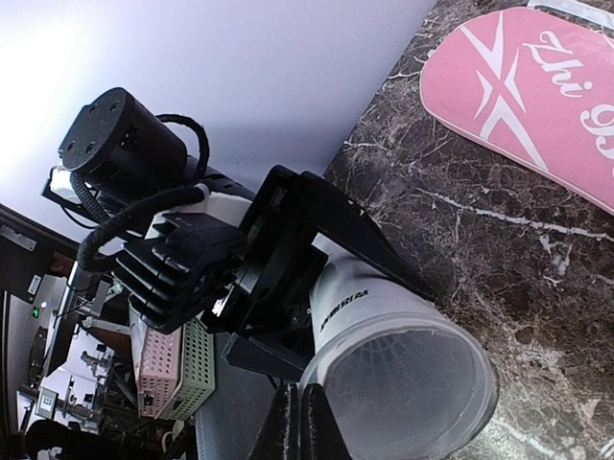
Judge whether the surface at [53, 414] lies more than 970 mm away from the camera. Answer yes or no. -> Yes.
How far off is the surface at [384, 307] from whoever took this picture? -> Around 116 mm.
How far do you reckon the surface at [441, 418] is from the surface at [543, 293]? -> Around 178 mm.
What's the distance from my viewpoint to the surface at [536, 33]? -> Around 280 mm.
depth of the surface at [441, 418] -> Around 114 mm.
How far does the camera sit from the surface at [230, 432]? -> Around 518 mm.
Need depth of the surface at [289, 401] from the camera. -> Around 80 mm.
